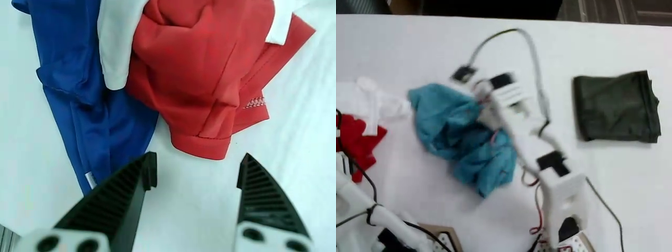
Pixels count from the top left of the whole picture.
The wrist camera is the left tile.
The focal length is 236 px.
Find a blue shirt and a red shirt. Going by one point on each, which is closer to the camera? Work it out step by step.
Blue shirt: pixel (79, 89), depth ≈ 19.6 cm
Red shirt: pixel (204, 68), depth ≈ 12.7 cm
Depths: 12.7 < 19.6
Closer: red shirt
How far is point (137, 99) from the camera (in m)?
0.207
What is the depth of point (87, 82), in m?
0.197
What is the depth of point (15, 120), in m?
0.262
